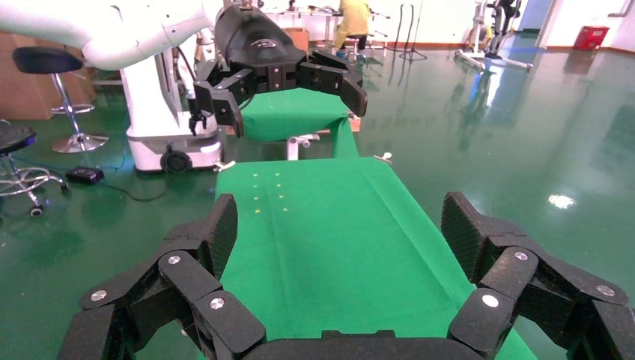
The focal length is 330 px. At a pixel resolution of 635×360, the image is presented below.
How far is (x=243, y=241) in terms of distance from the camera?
2.627 feet

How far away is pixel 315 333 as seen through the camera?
1.943 feet

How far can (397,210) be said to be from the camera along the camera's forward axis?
0.901 m

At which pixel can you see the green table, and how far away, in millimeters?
(329, 232), 831 millimeters

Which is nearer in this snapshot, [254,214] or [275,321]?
[275,321]

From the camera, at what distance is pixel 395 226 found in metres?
0.844

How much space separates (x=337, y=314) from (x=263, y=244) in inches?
10.25

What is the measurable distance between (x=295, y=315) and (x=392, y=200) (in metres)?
0.455

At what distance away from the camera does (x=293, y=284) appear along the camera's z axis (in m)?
0.689

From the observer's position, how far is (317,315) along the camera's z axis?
24.65 inches

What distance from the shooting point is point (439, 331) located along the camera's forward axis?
0.596m

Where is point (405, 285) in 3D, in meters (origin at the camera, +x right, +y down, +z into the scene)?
(0.180, 0.214, 0.685)

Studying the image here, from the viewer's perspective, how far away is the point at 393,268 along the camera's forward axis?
2.372 feet

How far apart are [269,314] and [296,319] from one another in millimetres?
52

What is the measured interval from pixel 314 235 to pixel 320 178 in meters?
0.272

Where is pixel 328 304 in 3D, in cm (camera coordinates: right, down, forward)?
(1.7, 23.9, 64.8)
